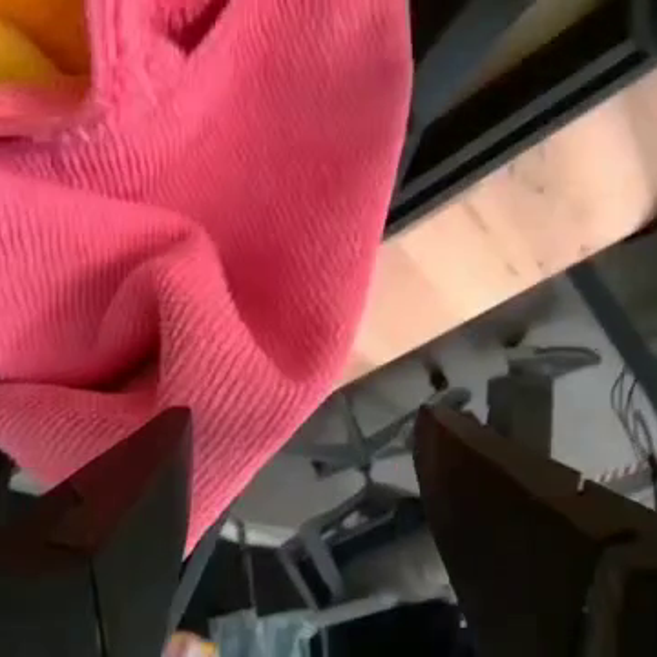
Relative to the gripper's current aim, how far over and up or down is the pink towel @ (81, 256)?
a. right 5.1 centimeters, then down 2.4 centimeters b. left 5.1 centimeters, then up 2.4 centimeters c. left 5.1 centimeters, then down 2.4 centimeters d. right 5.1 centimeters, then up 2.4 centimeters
b.
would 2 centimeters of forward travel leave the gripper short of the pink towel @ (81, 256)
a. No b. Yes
b.
